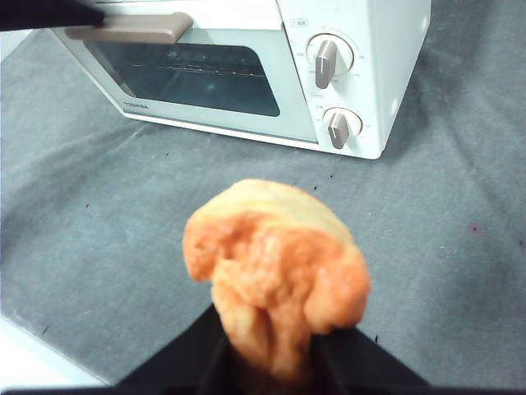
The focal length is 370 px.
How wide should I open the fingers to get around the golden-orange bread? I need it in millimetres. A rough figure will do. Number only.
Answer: 41
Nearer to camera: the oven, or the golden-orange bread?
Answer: golden-orange bread
